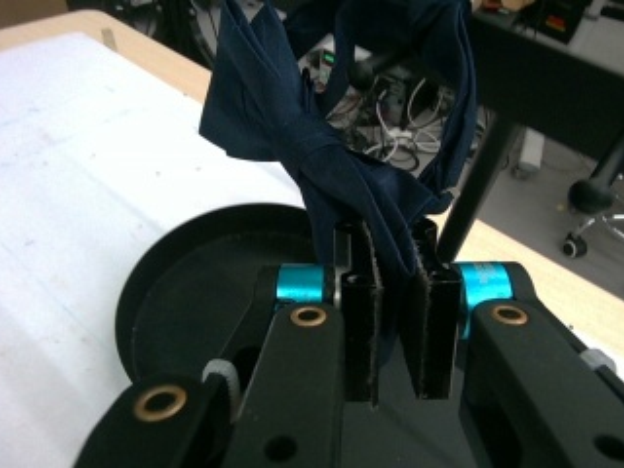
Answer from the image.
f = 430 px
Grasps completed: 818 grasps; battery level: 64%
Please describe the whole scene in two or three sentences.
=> A black gripper with bright teal parts holds a piece of dark blue tied fabric above a round black dish. The dish sits on a table with a white surface and a light wood edge. Behind the table are tangled cables and a grey floor.
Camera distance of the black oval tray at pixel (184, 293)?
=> about 277 mm
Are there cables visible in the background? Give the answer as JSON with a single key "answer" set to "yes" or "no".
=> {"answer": "yes"}
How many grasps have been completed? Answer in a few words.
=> 818 grasps
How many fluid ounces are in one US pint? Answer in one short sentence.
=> One US pint is 16 US fluid ounces.
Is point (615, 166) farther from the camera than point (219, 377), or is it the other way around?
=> point (615, 166)
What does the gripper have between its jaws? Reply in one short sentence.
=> The gripper is holding a dark blue fabric bow tie.
